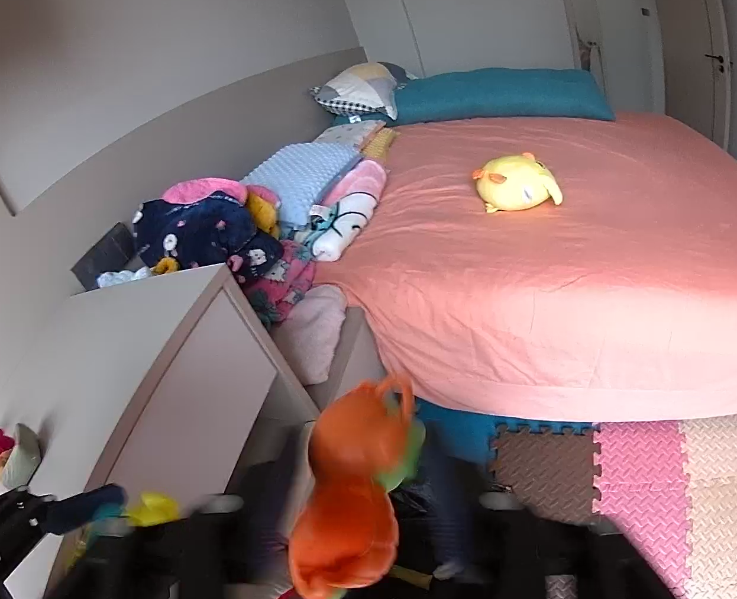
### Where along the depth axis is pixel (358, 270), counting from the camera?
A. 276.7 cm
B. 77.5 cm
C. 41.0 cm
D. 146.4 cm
B

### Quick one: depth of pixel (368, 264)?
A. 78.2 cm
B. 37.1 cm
A

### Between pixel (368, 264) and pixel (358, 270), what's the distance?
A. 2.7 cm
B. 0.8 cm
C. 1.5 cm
A

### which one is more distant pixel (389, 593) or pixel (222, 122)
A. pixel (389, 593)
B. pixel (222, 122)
B

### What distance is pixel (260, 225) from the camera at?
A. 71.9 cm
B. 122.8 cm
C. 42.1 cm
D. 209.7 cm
A

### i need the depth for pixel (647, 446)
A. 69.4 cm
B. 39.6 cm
A

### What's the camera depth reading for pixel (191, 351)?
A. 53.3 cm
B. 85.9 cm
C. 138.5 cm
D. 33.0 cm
D

